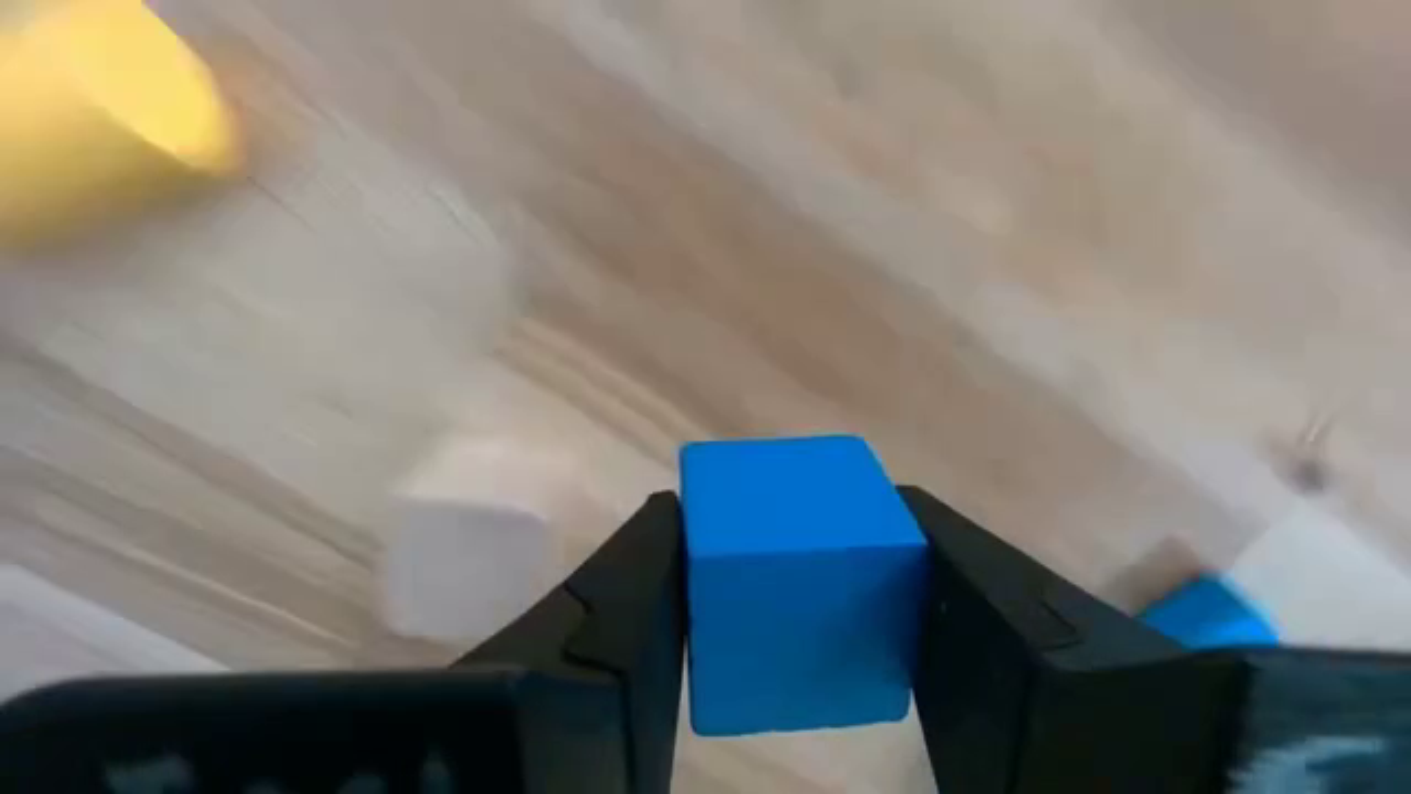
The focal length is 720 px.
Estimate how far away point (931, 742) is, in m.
0.084
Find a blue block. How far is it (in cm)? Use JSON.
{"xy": [805, 541], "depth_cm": 8.5}
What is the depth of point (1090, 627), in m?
0.065
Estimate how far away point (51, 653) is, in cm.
17.7
